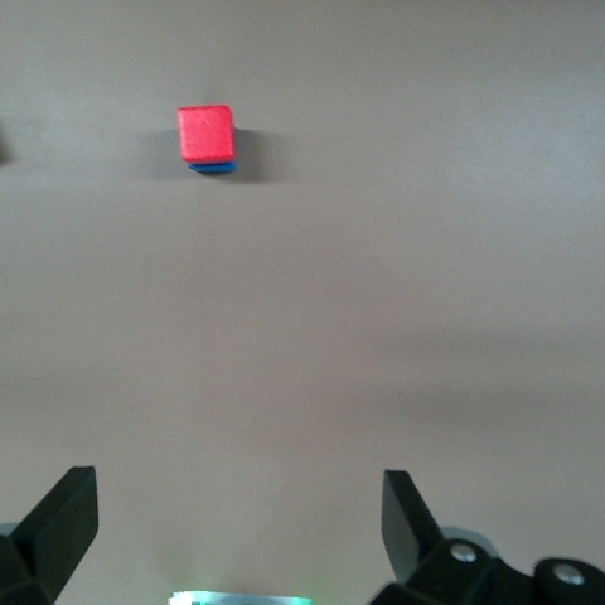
Please state the horizontal and vertical adjustment that aligns the gripper's axis with the red block.
Answer: 5.5 centimeters to the left and 19.4 centimeters up in the end effector's frame.
Determine the axial distance between the fingertips and the red block.
Answer: 32.7 centimeters in the pointing direction.
